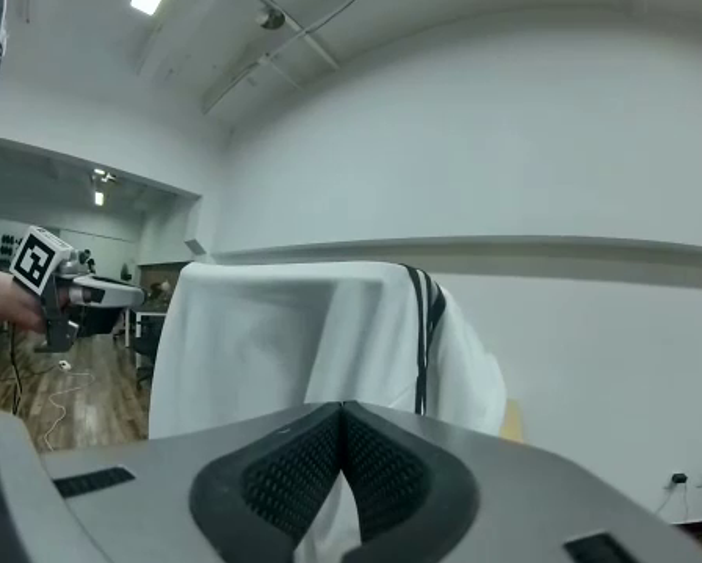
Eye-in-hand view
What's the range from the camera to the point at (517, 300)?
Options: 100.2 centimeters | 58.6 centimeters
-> 100.2 centimeters
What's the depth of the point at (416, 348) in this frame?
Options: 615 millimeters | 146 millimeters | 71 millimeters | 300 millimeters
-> 146 millimeters
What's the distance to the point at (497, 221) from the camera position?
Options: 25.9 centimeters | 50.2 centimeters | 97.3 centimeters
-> 97.3 centimeters
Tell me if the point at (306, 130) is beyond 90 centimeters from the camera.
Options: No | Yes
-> Yes
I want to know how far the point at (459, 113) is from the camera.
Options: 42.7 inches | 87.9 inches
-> 42.7 inches
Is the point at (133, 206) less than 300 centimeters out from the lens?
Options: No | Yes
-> No
